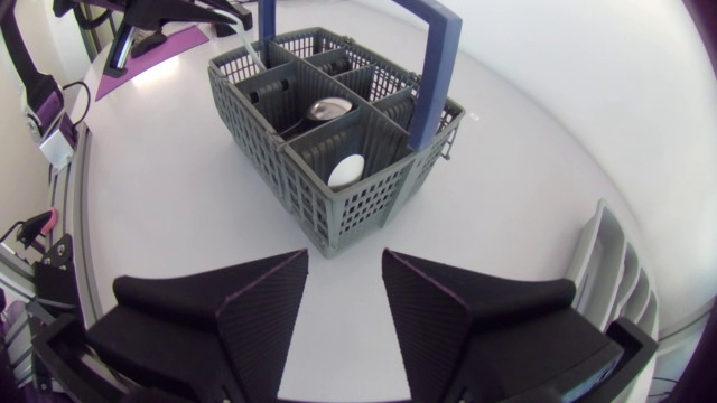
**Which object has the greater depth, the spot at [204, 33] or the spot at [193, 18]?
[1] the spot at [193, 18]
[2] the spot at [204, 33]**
[2]

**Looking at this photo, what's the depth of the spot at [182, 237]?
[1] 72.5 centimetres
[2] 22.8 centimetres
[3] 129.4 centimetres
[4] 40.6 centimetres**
[2]

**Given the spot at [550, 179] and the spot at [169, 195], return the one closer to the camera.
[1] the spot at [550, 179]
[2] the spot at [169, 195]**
[2]

